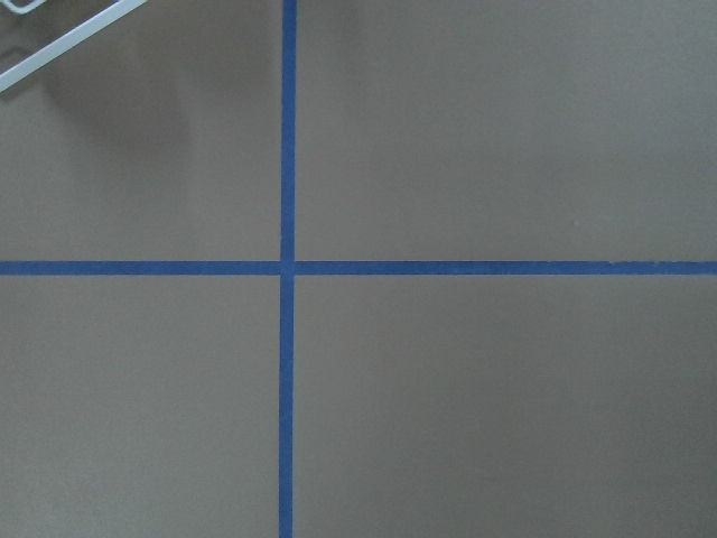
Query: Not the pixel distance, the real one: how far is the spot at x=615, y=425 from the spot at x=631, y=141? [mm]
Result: ~213 mm.
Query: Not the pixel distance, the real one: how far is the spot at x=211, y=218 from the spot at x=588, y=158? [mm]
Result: ~281 mm.
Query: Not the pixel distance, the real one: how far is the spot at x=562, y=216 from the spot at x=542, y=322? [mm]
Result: ~80 mm.
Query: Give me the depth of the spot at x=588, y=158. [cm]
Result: ~38.6 cm.
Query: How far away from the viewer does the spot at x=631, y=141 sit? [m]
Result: ~0.387 m.
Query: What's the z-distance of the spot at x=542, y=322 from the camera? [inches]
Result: ~15.3 in.
